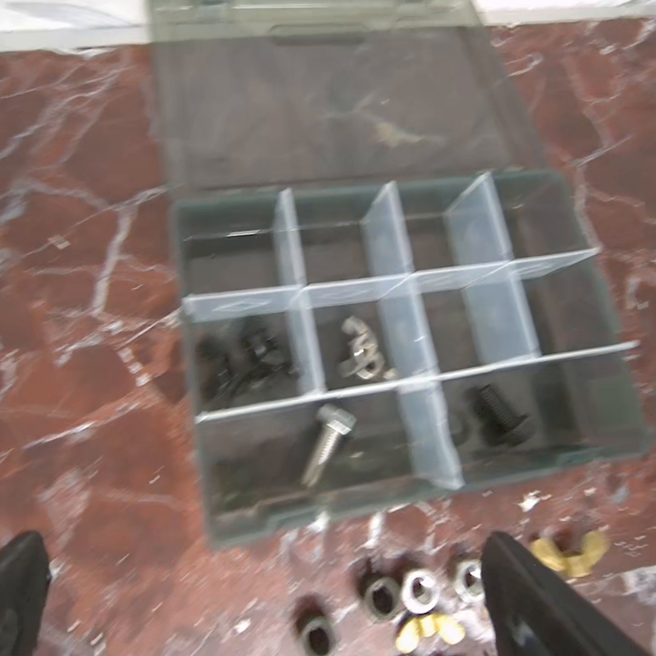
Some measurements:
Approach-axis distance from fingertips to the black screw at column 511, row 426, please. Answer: 17.5 cm
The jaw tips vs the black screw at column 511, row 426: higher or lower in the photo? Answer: lower
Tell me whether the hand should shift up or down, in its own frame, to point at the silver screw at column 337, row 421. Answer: down
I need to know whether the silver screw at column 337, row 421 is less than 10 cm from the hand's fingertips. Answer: no
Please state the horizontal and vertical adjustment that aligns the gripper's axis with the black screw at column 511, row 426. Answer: right by 17.5 cm / down by 11.5 cm
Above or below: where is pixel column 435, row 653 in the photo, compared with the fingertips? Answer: below
